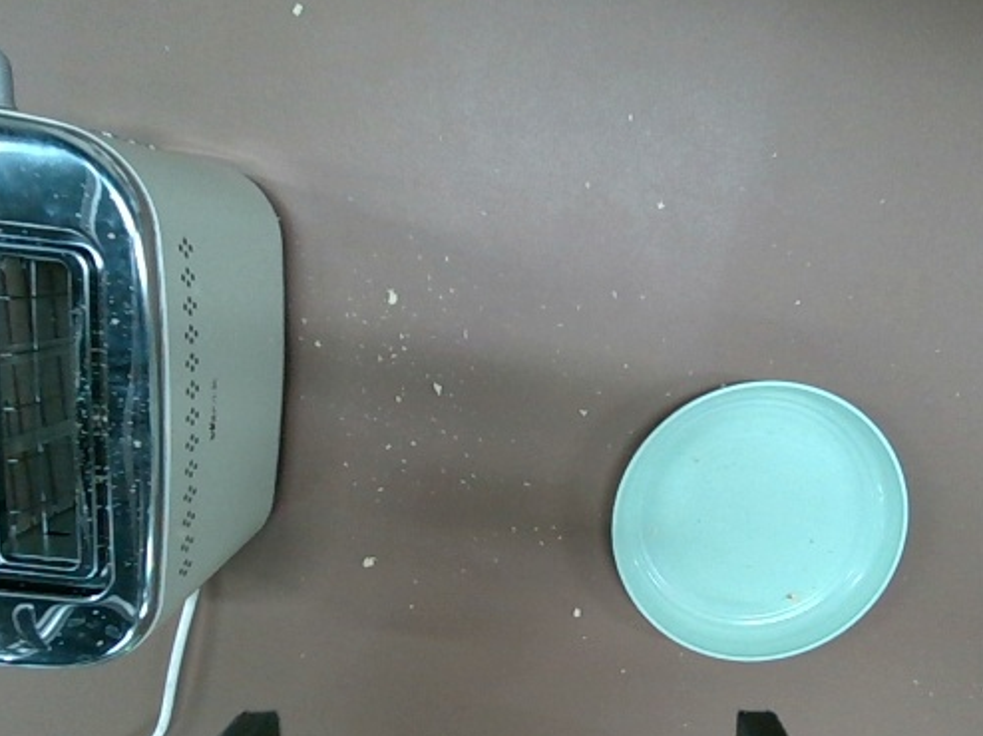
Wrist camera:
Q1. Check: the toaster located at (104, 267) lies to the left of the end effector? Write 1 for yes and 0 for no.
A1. 1

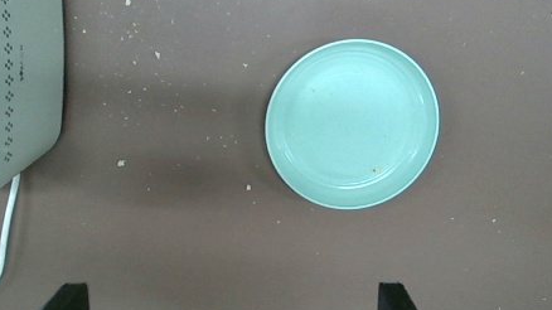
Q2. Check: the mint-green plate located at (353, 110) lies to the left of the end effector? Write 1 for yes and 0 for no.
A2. 0

